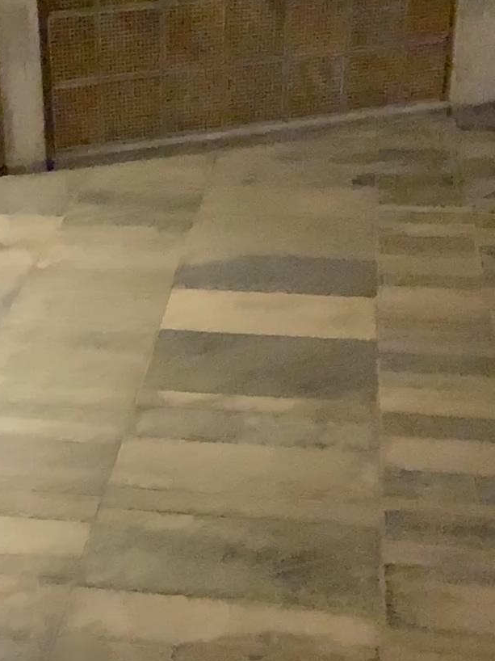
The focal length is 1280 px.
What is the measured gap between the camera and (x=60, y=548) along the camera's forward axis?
8.67 ft

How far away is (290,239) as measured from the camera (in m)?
4.19

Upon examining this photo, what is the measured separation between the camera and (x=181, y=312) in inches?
145

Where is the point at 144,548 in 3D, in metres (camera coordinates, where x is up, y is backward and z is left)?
(-0.45, -2.65, 0.21)

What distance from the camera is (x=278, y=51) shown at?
5000mm

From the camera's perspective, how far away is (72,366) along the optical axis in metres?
3.37

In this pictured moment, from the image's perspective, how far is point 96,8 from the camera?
4.65 metres

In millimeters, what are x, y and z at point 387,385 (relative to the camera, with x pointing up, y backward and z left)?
(-137, -3301, -351)

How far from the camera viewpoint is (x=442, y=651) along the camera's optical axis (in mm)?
2382

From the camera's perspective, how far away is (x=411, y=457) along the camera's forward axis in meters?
2.99

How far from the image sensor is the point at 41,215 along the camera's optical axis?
14.3ft
